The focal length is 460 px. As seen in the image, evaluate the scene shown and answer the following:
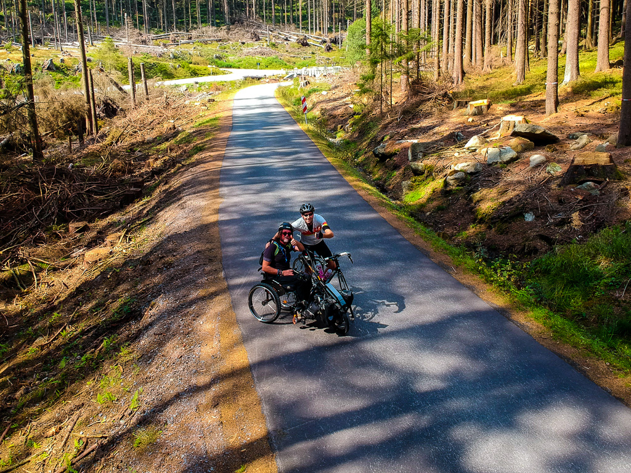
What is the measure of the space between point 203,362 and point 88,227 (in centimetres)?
1046

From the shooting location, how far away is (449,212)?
516 inches

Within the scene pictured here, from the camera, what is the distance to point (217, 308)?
812 centimetres

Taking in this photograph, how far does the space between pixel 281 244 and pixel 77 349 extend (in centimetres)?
474

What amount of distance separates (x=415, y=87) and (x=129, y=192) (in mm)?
16053

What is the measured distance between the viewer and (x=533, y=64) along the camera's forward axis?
34062 millimetres

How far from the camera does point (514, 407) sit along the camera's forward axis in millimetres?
5590

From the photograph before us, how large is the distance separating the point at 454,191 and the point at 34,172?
1498 centimetres

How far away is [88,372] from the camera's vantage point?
7.94 metres

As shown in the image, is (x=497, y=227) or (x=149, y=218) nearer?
(x=497, y=227)

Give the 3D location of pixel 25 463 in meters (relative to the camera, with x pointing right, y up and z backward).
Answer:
(-4.11, -3.22, -6.47)

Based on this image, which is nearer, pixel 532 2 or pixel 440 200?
pixel 440 200

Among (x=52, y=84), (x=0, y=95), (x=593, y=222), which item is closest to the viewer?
(x=593, y=222)

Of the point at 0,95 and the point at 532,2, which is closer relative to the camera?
the point at 0,95

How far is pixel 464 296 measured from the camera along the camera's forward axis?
8203mm

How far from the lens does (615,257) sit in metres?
8.66

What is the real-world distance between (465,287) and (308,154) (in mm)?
11675

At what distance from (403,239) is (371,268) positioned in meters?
1.83

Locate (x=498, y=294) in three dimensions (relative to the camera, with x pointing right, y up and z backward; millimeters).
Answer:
(3352, -1053, -8336)

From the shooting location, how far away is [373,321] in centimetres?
747

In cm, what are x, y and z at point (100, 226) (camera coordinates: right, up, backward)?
(-702, 33, -1486)

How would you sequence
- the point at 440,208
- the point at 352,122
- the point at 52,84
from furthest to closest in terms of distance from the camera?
the point at 52,84, the point at 352,122, the point at 440,208

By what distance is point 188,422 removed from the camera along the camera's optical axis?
18.7ft
